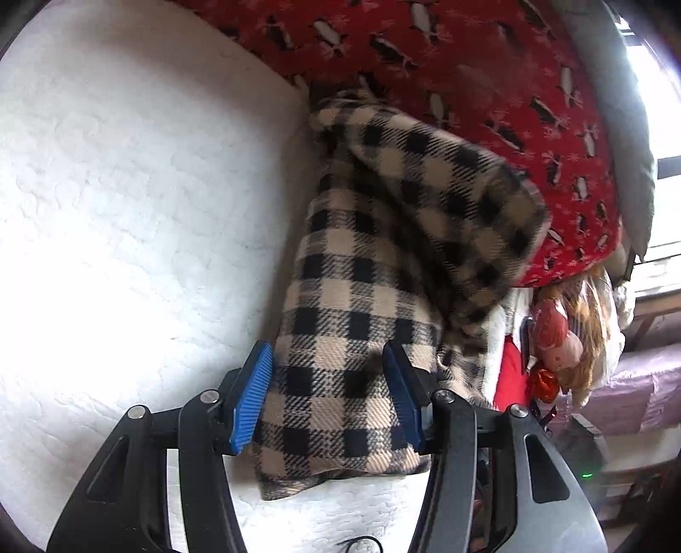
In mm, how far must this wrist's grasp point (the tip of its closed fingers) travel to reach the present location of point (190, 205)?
123

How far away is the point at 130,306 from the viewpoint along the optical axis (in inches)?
4.61

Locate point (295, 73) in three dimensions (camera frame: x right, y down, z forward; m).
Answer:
(-0.039, -0.224, 0.215)

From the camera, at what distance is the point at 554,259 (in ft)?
1.055

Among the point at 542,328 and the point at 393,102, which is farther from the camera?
the point at 542,328

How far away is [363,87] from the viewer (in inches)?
8.49

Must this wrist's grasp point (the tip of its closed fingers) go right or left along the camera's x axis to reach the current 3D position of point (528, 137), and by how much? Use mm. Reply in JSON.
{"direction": "right", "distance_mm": 211}

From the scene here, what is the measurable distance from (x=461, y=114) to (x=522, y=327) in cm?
59.7

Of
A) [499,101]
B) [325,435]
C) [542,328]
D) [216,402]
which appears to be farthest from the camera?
[542,328]

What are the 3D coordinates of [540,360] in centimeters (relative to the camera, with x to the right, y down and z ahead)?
(64.9, 24.4, 59.6)

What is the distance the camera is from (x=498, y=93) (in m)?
0.165

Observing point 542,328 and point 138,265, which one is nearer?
point 138,265

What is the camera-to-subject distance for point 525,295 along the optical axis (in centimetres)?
59.6

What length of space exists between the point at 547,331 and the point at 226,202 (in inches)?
32.57

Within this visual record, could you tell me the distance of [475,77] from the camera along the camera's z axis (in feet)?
0.531

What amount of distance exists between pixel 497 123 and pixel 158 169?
30.5cm

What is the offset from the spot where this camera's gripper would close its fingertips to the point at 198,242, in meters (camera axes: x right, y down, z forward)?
(-0.082, -0.059, 0.016)

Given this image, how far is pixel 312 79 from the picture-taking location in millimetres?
219

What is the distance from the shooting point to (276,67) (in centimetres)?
20.9

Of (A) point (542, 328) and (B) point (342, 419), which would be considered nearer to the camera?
(B) point (342, 419)

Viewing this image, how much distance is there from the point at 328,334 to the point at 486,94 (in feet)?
0.861

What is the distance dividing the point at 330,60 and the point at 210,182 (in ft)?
0.588

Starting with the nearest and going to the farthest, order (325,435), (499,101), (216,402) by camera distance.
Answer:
(216,402), (325,435), (499,101)

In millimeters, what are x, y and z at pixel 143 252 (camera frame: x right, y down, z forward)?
(-110, -17, 124)

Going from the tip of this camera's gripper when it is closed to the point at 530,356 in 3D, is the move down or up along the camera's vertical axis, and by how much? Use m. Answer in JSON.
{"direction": "down", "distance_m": 0.189}

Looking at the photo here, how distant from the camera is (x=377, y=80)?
0.666 feet

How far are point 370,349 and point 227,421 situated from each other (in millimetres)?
86
